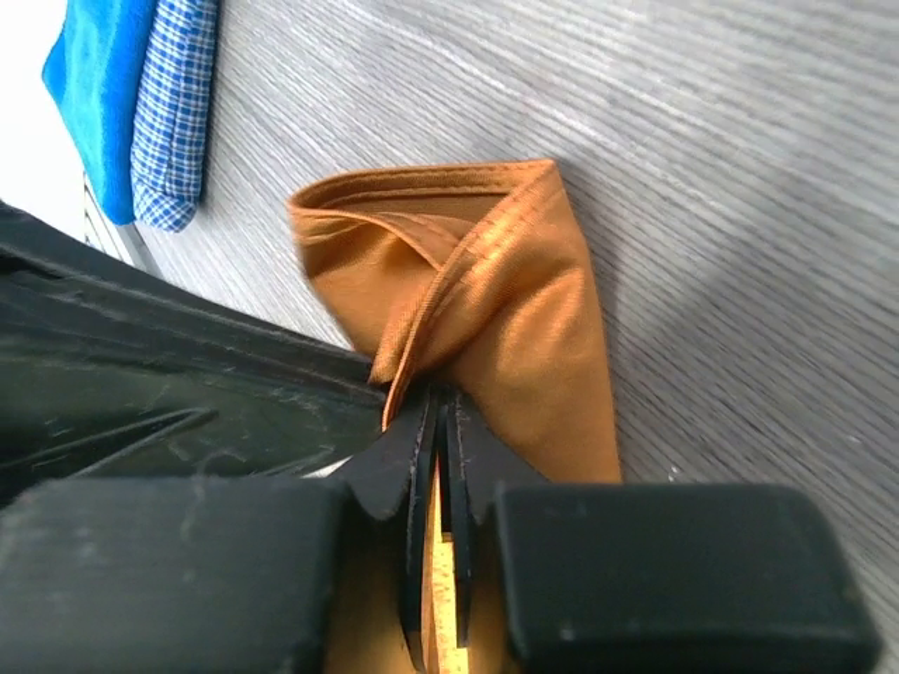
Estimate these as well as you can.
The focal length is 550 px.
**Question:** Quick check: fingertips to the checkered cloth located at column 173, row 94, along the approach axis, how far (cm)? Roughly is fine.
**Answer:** 18

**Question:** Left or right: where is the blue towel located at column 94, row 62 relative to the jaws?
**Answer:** left

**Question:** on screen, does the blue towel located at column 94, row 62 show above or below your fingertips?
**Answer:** above

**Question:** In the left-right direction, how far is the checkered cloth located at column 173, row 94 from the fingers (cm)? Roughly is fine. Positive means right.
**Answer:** -13

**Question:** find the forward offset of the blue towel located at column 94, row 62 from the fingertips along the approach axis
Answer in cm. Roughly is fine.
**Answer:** 21

